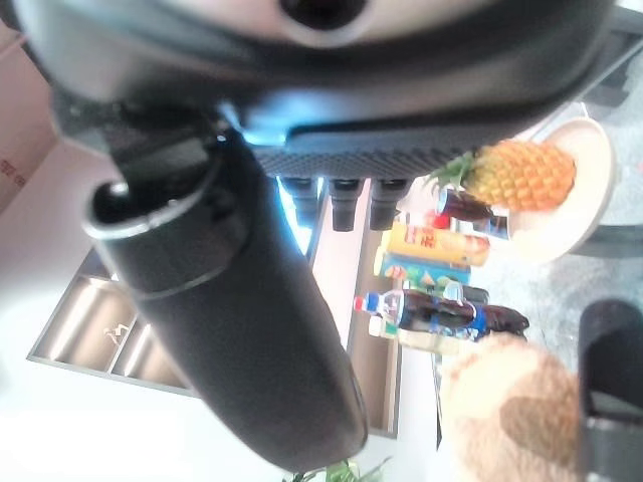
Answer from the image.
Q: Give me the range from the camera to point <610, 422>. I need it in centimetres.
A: 12.3 cm
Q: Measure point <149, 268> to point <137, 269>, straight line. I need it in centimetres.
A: 0.3 cm
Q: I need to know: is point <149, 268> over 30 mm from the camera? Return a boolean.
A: true
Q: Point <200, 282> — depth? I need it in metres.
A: 0.069 m
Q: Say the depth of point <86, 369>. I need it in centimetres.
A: 160.2 cm
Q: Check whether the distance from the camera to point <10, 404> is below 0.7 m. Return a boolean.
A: false
